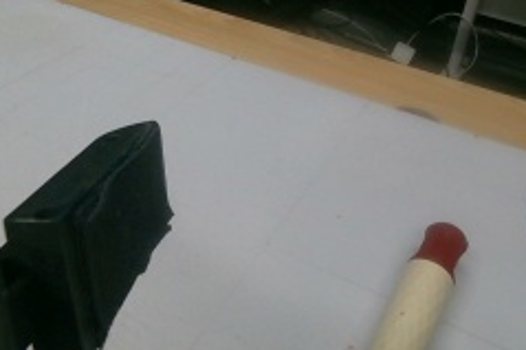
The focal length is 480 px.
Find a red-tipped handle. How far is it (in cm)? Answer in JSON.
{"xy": [445, 245], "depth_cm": 22.7}
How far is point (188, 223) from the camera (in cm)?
25.8
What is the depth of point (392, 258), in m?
0.247
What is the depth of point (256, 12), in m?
1.677
